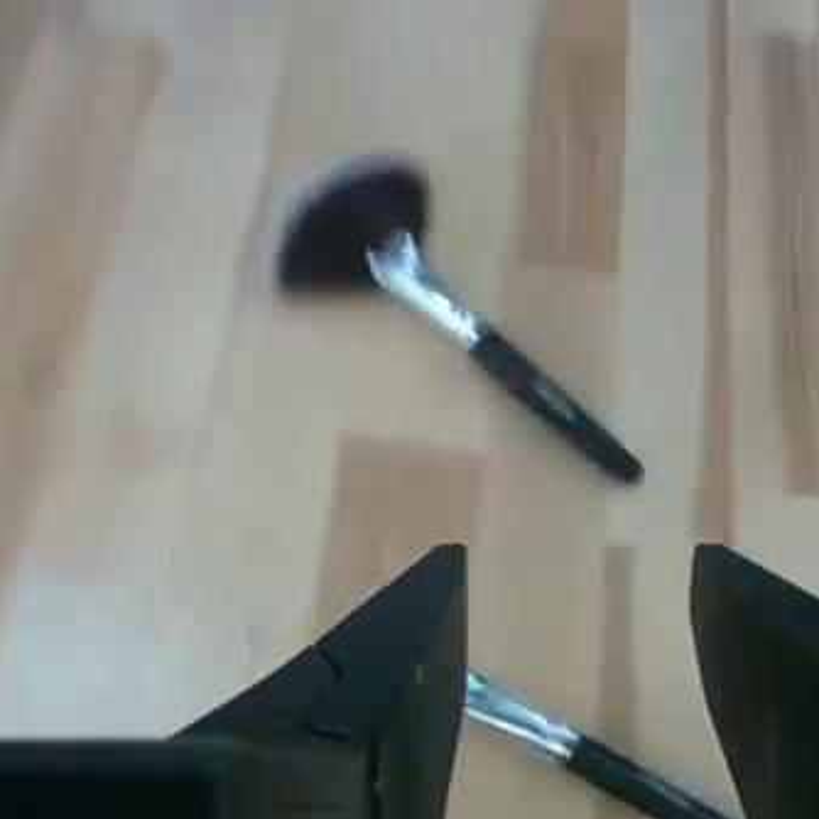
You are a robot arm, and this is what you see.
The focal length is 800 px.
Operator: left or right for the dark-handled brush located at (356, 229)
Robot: left
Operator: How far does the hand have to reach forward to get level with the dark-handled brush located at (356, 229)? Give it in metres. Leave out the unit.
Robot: 0.188
